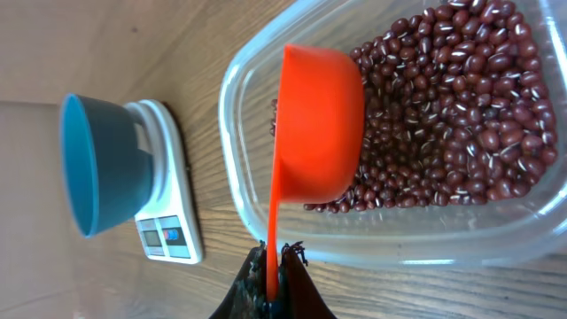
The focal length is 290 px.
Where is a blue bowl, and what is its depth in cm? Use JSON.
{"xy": [107, 167], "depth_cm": 28.4}
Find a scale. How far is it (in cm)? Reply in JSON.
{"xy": [166, 221], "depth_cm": 36.8}
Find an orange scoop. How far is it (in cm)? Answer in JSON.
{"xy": [320, 116], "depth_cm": 8.3}
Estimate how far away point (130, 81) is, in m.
0.473
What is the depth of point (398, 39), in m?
0.141
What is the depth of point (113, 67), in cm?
52.4
